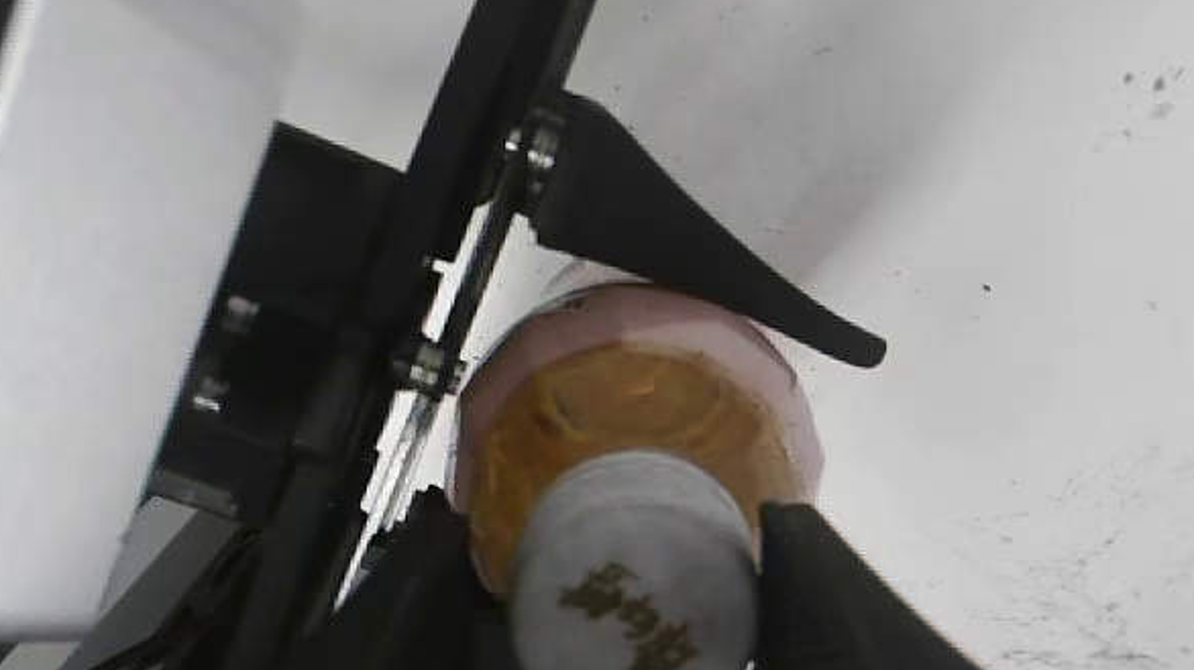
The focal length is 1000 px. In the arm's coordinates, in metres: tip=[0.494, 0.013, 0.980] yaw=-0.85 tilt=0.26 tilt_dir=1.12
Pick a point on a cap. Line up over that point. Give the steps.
Cap: pixel (636, 589)
Spot straight below the gripper: (616, 585)
Offset right in the image ≈ 0.003 m
Offset up in the image ≈ 0.005 m
Image right, in the arm's axes = (cos(yaw), sin(yaw)) = (cos(-0.85), sin(-0.85)) = (0.660, -0.751)
Image up, in the arm's axes = (-sin(yaw), cos(yaw)) = (0.751, 0.660)
Move = offset right × image right + offset up × image up = 0.003 × (0.660, -0.751) + 0.005 × (0.751, 0.660) = (0.006, 0.001) m
Target = tip + move = (0.494, 0.013) + (0.006, 0.001) = (0.500, 0.014) m
Distance to move = √(0.006² + 0.001²) = 0.006 m
Lined up before the move (within 0.02 m)? 0.006 < 0.02, so yes
